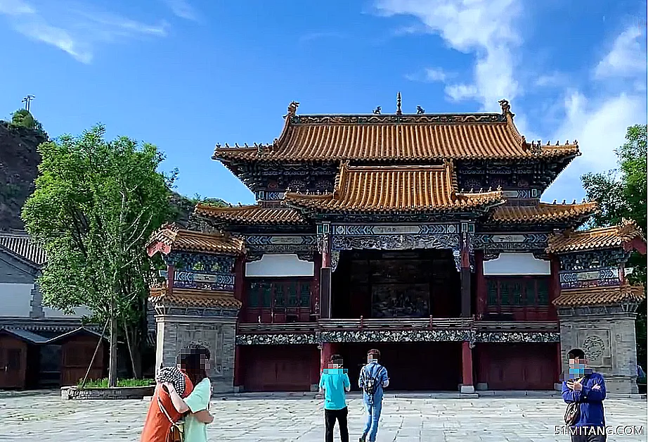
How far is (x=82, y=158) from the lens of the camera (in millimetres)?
27078

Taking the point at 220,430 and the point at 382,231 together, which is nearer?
the point at 220,430

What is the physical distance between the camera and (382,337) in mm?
21531

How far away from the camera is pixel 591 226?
29.3 meters

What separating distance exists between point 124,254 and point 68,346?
6.63 meters

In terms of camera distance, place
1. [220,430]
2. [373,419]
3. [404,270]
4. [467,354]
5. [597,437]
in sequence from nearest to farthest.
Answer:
[597,437], [373,419], [220,430], [467,354], [404,270]

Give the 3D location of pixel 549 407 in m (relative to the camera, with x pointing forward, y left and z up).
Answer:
(17.48, -5.68, -4.67)

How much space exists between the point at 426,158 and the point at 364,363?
7798 mm

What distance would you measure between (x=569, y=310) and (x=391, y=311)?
6256 mm

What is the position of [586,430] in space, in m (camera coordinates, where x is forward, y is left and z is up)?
(6.87, -2.59, -2.06)

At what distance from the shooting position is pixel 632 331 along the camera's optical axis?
20.6 meters

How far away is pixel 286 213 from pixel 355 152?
437 centimetres

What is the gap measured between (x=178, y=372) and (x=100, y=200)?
69.9ft

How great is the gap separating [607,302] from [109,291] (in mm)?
15956

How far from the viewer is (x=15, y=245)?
3891 cm

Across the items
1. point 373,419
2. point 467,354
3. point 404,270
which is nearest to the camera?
point 373,419

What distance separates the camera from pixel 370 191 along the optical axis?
2375 cm

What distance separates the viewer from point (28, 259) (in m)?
34.4

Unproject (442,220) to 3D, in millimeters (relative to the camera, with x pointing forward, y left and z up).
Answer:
(22328, -3798, 11)

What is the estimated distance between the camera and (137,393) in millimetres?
22172

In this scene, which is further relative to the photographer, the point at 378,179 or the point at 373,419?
the point at 378,179

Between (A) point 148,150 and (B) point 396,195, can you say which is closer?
(B) point 396,195

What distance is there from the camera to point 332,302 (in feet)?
82.3
